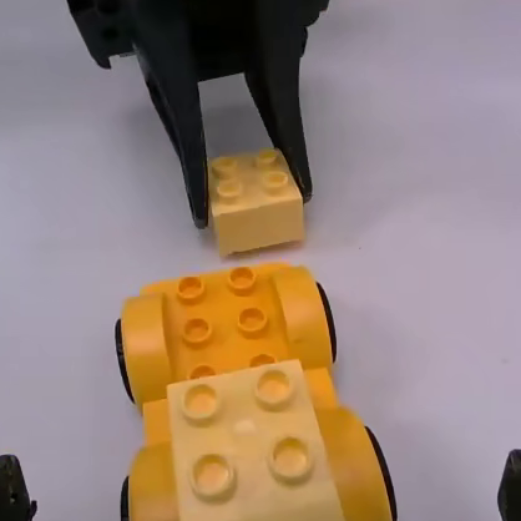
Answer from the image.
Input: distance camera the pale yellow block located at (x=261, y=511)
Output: It's 9.4cm away.
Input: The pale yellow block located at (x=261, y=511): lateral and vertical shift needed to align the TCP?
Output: Correction is 0.1cm left and 0.5cm down.
